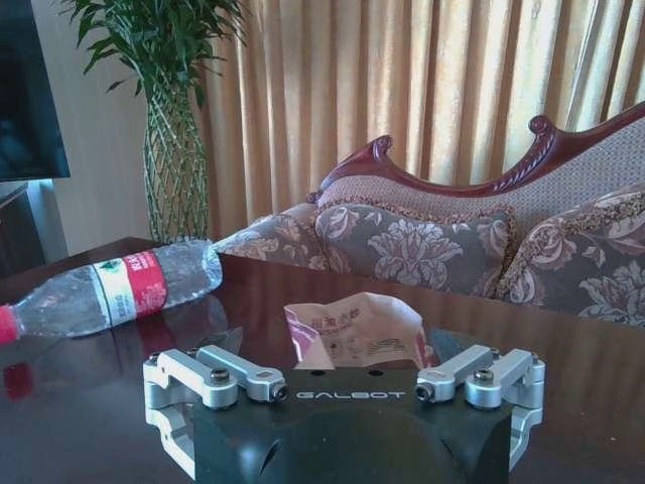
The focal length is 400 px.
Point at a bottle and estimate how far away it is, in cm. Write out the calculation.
Pixel: (86, 299)
Edge pixels: (98, 263), (116, 325)
Size in the image = √((116 - 98)² + (325 - 263)²) = 65 px
Physical size ≈ 6.3 cm
Distance = focal length · physical size / size in the image = 400 · 6.3 / 65 = 38.8 cm
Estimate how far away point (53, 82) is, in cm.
213.5
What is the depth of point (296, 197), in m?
2.49
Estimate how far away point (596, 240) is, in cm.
113.0
